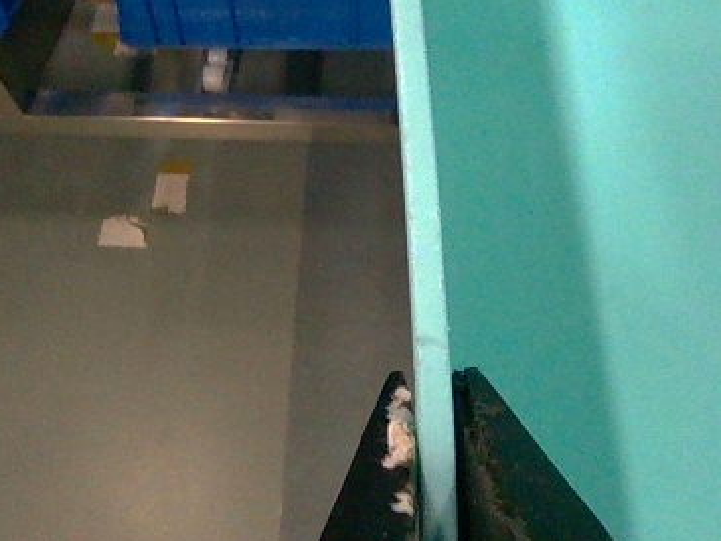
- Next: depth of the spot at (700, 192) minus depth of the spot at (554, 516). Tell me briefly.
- Approximately 11.9 centimeters.
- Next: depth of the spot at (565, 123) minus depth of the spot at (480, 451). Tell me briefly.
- Approximately 11.8 centimeters.
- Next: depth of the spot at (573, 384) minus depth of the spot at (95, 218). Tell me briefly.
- Approximately -96.1 centimeters.
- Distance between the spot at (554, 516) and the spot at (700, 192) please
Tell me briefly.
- That's roughly 14.3 centimeters.
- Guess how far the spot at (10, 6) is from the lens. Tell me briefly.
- Around 90.7 centimeters.
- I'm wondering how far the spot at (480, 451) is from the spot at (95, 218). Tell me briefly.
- Estimated: 113.1 centimeters.
